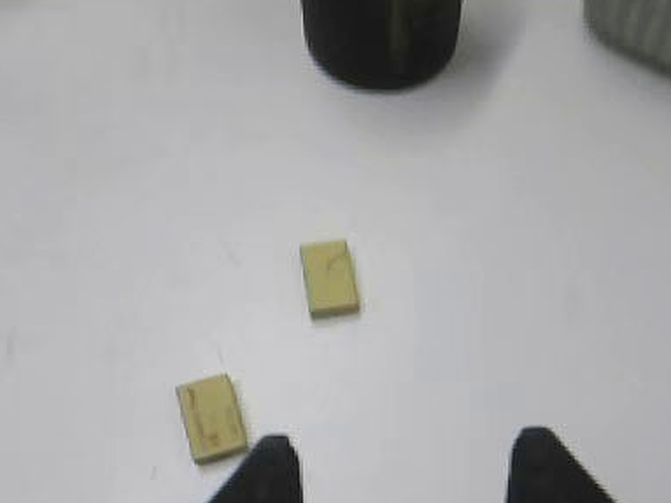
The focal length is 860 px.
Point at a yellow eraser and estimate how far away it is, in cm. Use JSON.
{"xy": [209, 402], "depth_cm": 33.8}
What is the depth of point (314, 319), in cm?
36.6
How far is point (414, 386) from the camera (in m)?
0.354
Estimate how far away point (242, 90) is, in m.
0.422
